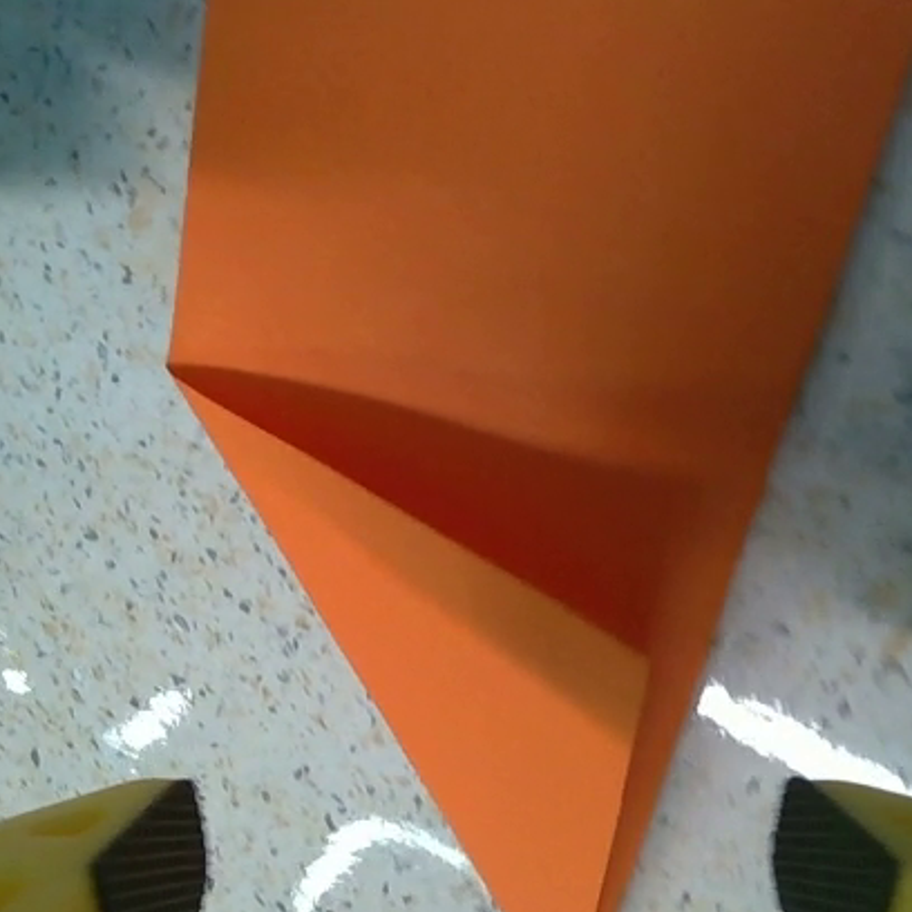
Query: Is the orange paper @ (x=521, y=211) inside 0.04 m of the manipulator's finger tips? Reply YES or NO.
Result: NO
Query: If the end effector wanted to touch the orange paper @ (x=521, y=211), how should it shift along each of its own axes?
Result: 0.005 m to the right, then 0.054 m up, then 0.063 m forward
